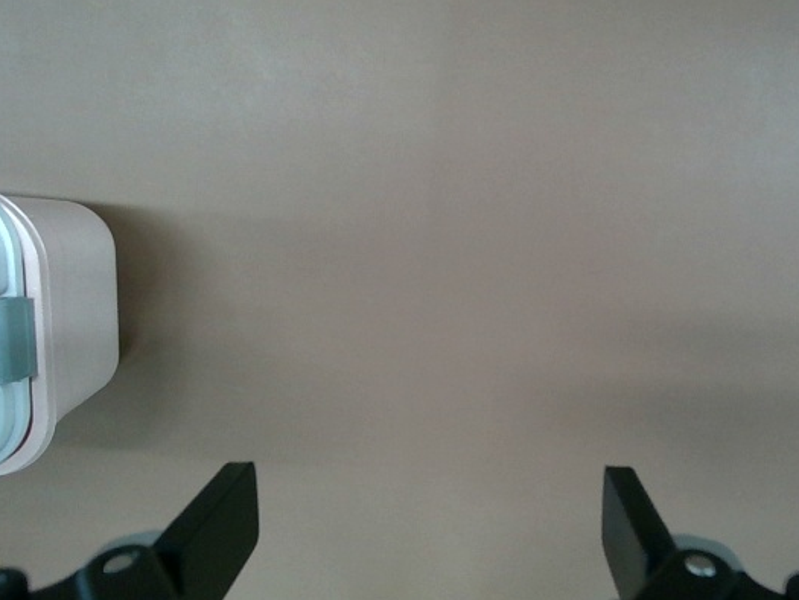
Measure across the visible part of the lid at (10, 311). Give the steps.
Real size ≈ 18.1 cm
Edge pixels: (10, 221), (10, 454)
Size in the image = 454 − 221 = 233 px
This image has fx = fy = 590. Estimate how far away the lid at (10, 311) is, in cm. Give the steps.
Distance from the camera = focal length × real size ÷ size in the image = 590 × 18.1 ÷ 233 = 45.8 cm
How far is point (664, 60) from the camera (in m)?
0.54
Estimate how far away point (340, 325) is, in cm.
59.4
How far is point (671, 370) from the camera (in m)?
0.60
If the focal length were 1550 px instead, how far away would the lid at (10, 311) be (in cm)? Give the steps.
Distance from the camera = focal length × real size ÷ size in the image = 1550 × 18.1 ÷ 233 = 120.4 cm
